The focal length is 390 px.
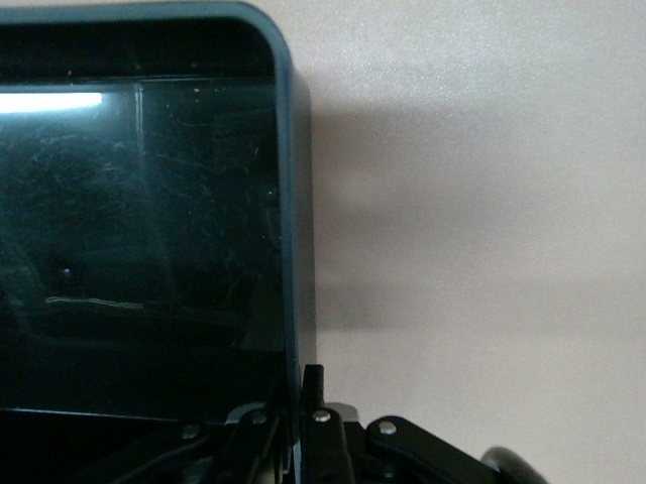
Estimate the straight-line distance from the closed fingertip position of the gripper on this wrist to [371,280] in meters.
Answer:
0.083

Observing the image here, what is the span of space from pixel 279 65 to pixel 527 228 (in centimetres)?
16.6

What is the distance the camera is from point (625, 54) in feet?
0.580

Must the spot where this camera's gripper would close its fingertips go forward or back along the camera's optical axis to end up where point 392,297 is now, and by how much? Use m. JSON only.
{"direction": "forward", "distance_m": 0.066}

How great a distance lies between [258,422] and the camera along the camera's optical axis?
0.374ft

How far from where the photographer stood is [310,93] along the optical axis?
0.195 metres

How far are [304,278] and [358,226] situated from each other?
88 millimetres

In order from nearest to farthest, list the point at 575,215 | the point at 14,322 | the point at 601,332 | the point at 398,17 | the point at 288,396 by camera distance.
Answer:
the point at 288,396, the point at 398,17, the point at 575,215, the point at 601,332, the point at 14,322

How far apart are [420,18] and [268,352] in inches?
8.03

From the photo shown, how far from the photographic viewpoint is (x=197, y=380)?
26.1 cm

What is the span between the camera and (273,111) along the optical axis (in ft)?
0.653

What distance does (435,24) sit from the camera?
0.180 metres

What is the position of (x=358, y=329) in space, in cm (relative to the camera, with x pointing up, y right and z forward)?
(-5.2, 2.0, 23.9)

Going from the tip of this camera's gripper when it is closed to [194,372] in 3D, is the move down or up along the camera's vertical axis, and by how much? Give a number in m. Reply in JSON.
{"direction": "down", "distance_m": 0.026}

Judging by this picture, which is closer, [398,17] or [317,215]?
[398,17]

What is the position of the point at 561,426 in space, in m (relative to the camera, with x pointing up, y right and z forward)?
(-0.118, 0.153, 0.250)

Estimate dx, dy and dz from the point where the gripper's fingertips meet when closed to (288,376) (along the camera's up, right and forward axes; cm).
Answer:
(1.4, -0.2, -2.9)

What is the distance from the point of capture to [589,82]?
18.2cm

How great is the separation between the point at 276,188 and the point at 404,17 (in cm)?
10.4

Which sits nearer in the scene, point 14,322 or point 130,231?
point 130,231

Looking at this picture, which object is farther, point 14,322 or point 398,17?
point 14,322

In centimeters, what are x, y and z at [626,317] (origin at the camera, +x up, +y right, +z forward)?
(-4.2, 17.1, 22.0)

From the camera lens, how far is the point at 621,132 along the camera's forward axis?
0.188 metres

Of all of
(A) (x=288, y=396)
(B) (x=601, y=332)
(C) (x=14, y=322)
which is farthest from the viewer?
(C) (x=14, y=322)

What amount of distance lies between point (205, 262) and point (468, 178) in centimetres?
15.6

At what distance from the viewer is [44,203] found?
22.9 cm

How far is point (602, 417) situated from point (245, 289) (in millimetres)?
238
